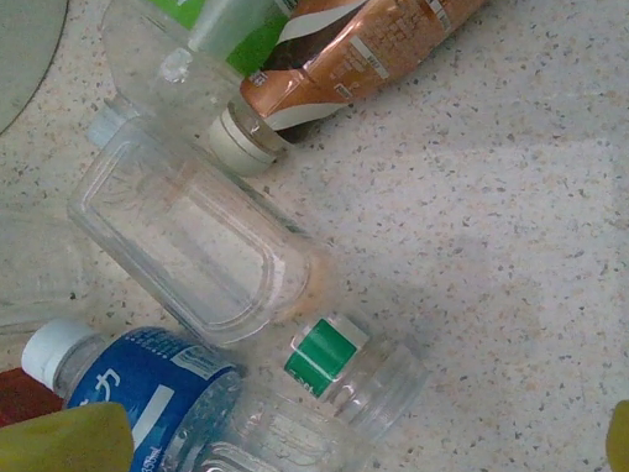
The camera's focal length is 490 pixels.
Prompt: Rejecting the object shown lower in the frame, which of the copper-labelled bottle at (383, 19) or the blue-labelled bottle at (150, 403) would be chosen?
A: the copper-labelled bottle B: the blue-labelled bottle
Response: A

Prompt: If a reach ended at the copper-labelled bottle at (383, 19) instead of the blue-labelled bottle at (150, 403), which way must the arm go to fix it, right or left?
A: right B: left
Response: B

Prompt: To make more packing room between the gripper and the blue-labelled bottle at (150, 403), which direction should the blue-labelled bottle at (150, 403) be pushed, as seen from the camera, left or right?
A: right B: left
Response: B

